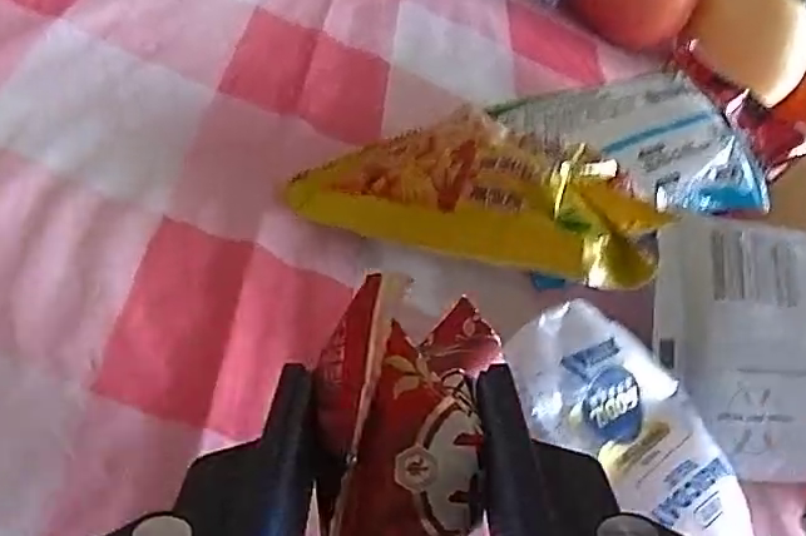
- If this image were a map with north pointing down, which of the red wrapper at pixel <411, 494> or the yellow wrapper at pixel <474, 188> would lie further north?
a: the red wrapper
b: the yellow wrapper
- a: the red wrapper
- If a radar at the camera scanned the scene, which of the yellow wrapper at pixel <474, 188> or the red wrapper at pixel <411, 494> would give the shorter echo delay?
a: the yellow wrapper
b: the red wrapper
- b: the red wrapper
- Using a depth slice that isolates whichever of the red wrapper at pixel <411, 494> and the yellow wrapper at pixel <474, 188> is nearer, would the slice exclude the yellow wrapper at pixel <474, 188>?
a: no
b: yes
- b: yes
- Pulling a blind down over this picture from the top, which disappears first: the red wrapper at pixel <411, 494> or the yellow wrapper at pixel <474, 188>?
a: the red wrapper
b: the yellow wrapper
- b: the yellow wrapper
